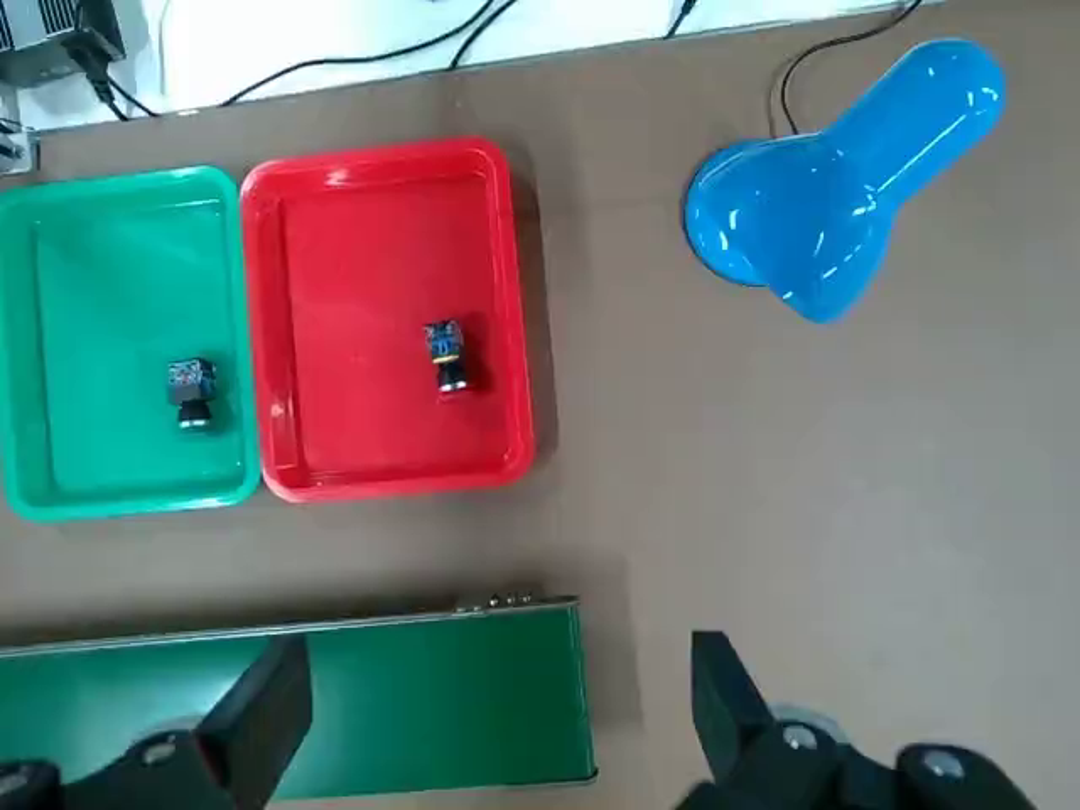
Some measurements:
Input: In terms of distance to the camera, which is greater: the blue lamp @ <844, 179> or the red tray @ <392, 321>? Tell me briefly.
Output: The red tray, by depth.
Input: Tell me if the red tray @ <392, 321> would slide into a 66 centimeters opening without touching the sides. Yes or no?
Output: yes
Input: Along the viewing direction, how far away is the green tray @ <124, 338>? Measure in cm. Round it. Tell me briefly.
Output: Close to 67 centimeters.
